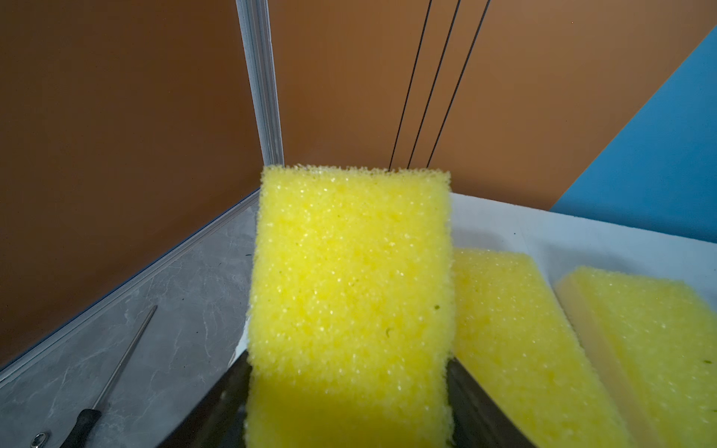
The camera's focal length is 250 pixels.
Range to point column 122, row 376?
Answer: 39.8 centimetres
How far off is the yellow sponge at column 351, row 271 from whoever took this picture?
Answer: 8.0 centimetres
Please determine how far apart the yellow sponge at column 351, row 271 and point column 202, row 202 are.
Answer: 63.8 centimetres
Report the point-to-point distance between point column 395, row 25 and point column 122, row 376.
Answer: 66.5 centimetres
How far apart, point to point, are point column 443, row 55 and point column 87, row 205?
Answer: 60.5 centimetres
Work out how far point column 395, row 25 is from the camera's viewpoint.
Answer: 38.0 centimetres
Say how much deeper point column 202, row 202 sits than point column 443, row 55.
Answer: 23.9 centimetres
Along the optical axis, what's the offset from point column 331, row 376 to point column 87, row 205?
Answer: 33.8 centimetres
